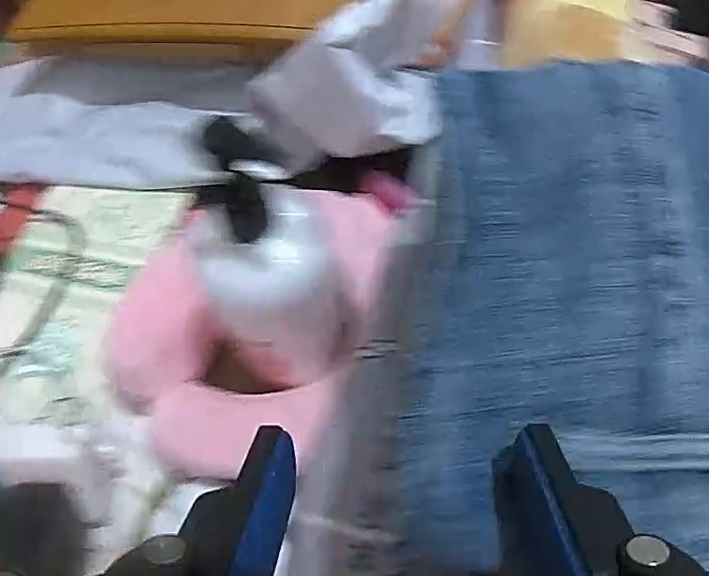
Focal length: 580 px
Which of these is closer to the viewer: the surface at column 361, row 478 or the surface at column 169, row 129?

the surface at column 361, row 478

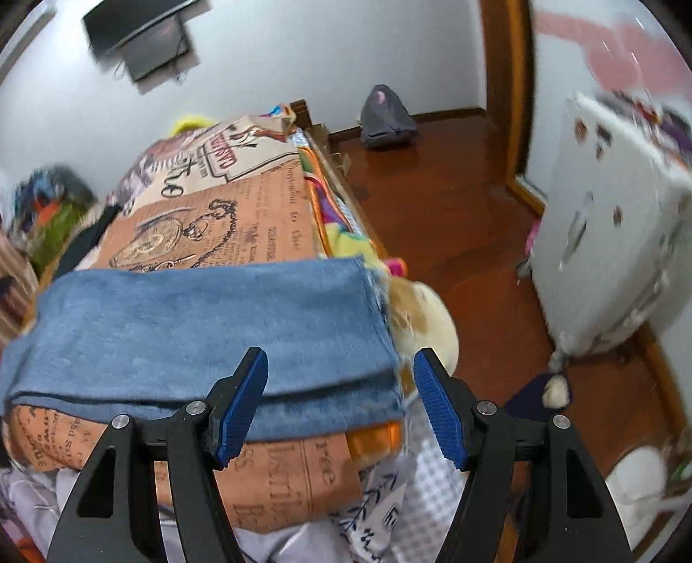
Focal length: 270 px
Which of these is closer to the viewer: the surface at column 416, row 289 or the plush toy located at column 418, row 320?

the plush toy located at column 418, row 320

